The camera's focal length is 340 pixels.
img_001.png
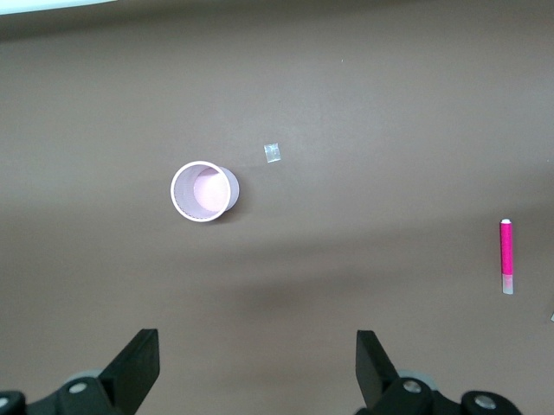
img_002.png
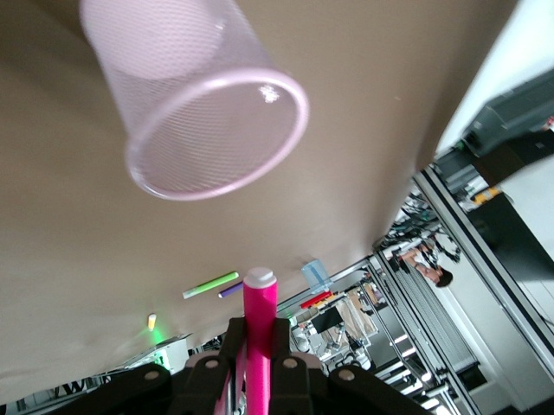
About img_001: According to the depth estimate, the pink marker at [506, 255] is 579 mm from the camera.
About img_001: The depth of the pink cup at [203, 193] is 593 mm.
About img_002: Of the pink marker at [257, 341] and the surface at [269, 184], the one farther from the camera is the surface at [269, 184].
